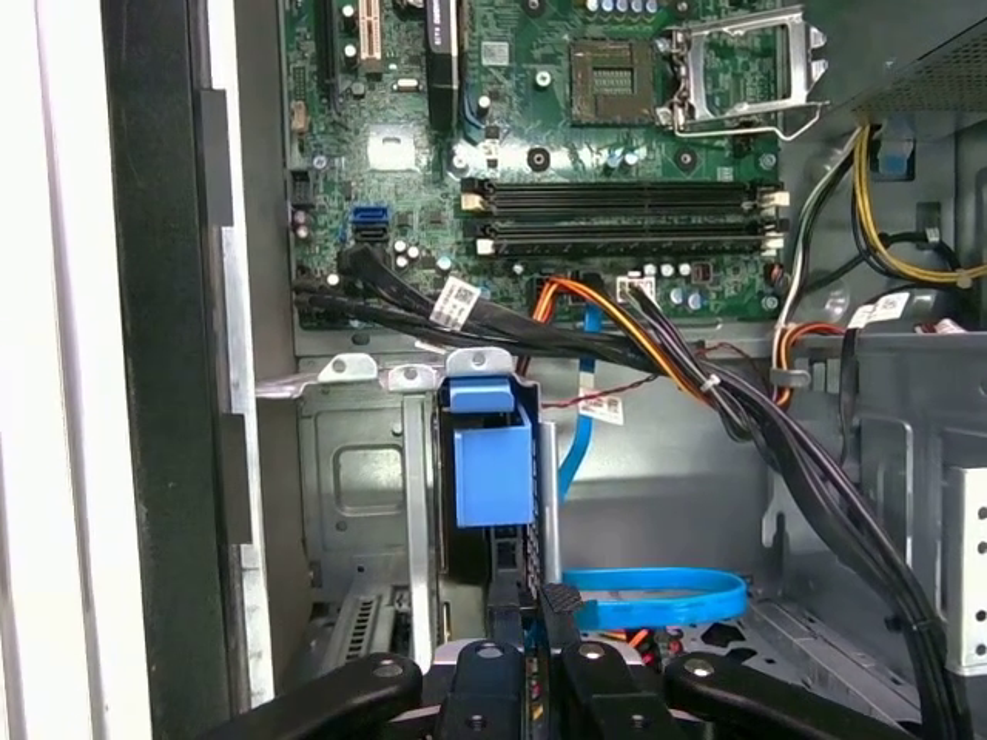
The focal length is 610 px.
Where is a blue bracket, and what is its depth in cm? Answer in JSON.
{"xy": [491, 454], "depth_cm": 16.3}
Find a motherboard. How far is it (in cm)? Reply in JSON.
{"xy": [485, 139], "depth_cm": 29.7}
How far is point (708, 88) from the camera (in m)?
0.305
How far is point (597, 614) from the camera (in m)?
0.167
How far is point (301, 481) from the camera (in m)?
0.308
